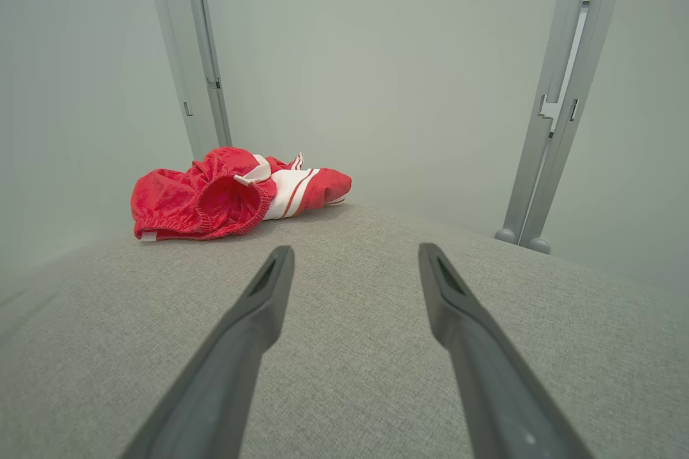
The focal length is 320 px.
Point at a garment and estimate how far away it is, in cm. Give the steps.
Pixel: (223, 194)
Opposite edges: (131, 207), (340, 172)
Size in pixels = sqrt((340 - 131)**2 + (207 - 172)**2) = 212 px
Real size ~ 27.9 cm
Distance = focal length * real size / size in pixels = 320 * 27.9 / 212 = 42.1 cm
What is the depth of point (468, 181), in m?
0.68
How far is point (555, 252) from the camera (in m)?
0.62
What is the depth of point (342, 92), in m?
0.79
